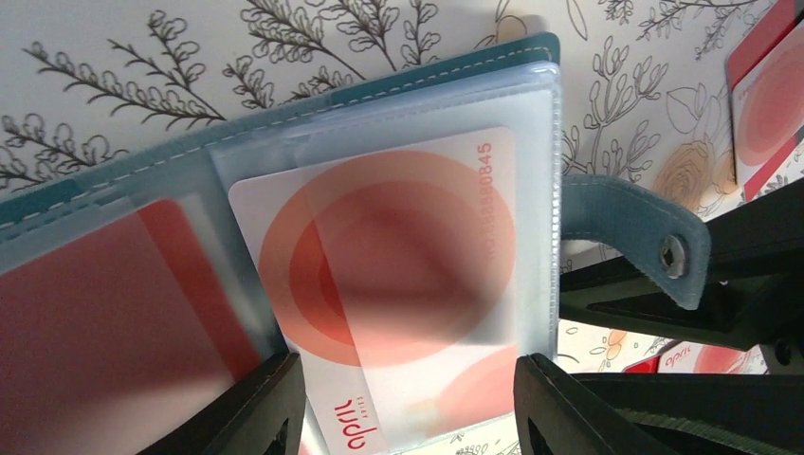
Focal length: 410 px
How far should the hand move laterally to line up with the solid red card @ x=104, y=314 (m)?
0.055 metres to the left.
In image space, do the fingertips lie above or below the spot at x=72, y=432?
Above.
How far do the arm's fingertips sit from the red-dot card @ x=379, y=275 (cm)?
About 2.7 centimetres.
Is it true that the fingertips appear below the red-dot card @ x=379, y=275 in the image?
Yes.
